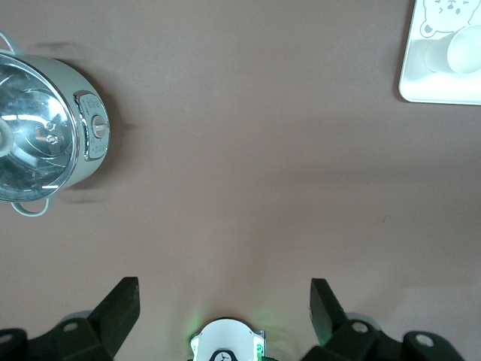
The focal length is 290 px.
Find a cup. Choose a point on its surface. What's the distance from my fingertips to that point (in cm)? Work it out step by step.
Where the fingertips would meet: pixel (224, 293), depth ≈ 16.4 cm
Cup: pixel (455, 54), depth ≈ 47.1 cm
Ahead = object depth - fingertip depth = 47.1 - 16.4 = 30.7 cm
Right of the fingertips ≈ 35.6 cm
Down from the fingertips ≈ -27.3 cm
Distance = √(ahead² + right² + down²) = √(30.7² + 35.6² + (-27.3)²) = 54.4 cm
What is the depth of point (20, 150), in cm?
54.7
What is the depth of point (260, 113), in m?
0.588
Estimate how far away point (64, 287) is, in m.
0.715
